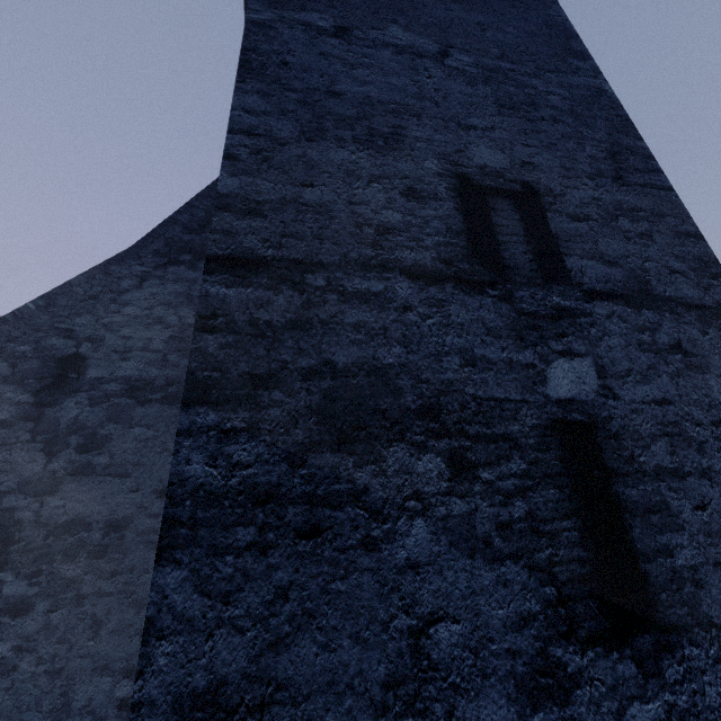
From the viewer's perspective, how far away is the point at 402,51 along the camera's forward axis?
293 centimetres

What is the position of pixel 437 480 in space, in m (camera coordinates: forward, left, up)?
(1.47, -0.31, -0.49)

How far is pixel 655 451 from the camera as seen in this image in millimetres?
1743

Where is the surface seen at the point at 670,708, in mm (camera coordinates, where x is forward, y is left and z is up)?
(1283, -1105, -1237)

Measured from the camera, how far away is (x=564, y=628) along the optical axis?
133cm

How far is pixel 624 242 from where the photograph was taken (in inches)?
95.2

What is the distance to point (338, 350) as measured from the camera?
163cm

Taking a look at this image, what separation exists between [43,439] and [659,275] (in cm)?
526

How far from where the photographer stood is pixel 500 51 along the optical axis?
10.8 feet

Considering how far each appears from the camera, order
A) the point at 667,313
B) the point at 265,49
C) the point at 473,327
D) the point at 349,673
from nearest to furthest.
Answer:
the point at 349,673
the point at 473,327
the point at 667,313
the point at 265,49

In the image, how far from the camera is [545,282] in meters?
2.10

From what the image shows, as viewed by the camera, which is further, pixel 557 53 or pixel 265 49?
pixel 557 53

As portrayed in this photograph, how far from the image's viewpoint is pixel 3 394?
354 centimetres

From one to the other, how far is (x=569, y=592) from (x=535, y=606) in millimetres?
161

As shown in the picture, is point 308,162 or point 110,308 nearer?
point 308,162

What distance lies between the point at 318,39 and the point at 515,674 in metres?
3.92

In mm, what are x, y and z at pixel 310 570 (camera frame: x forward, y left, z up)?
(1243, 173, -725)

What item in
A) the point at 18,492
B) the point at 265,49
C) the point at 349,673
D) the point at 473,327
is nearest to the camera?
the point at 349,673

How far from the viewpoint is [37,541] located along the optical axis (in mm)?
3109

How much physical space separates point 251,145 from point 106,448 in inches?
124

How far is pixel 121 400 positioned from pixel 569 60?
18.5ft

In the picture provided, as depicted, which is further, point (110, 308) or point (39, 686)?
point (110, 308)

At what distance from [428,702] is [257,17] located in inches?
162
